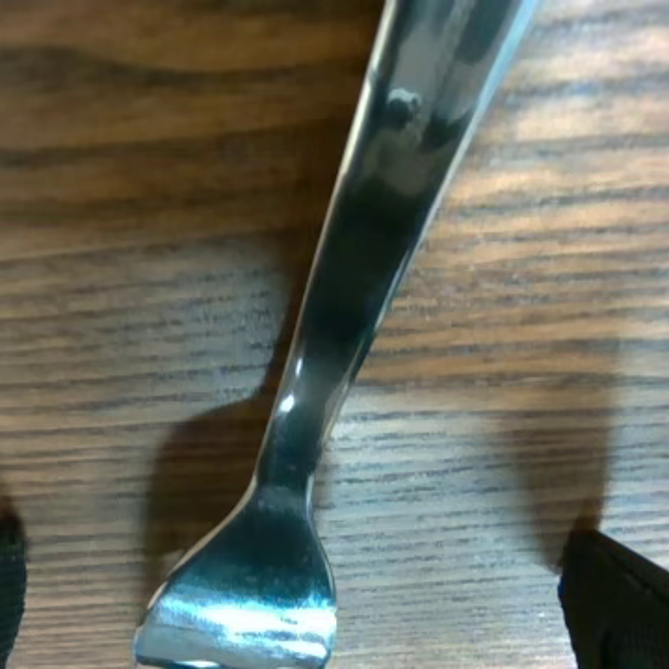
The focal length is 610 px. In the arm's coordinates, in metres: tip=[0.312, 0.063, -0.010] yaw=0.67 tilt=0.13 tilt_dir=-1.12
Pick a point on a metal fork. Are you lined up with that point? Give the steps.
Metal fork: at (244, 604)
Where the gripper would land: (291, 549)
Gap right in the image ≈ -0.006 m
Gap up in the image ≈ 0.005 m (measured parallel to the ground, though from here the point appears below the landing spot)
Image right, in the arm's axes = (cos(yaw), sin(yaw)) = (cos(0.67), sin(0.67)) = (0.784, 0.621)
Image up, in the arm's axes = (-sin(yaw), cos(yaw)) = (-0.621, 0.784)
Move = gap right × image right + gap up × image up = -0.006 × (0.784, 0.621) + 0.005 × (-0.621, 0.784) = (-0.008, 0.000) m
Goal = tip + move = (0.312, 0.063) + (-0.008, 0.000) = (0.304, 0.063) m
Length of the move = √((-0.008)² + 0.000²) = 0.008 m
Lined up (within 0.02 m)? 0.008 < 0.02, so yes
